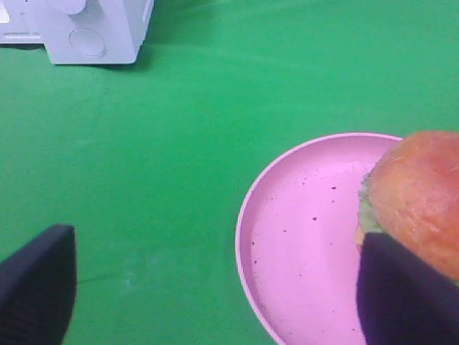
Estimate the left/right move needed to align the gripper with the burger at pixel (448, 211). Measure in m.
0.141m right
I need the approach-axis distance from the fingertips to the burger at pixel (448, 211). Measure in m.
0.168m
